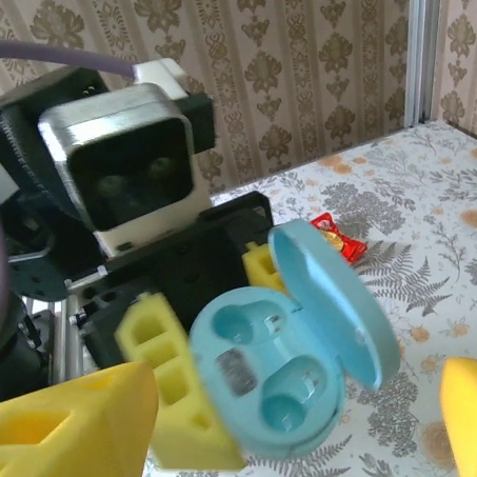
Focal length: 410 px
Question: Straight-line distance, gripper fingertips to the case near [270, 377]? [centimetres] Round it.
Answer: about 4 centimetres

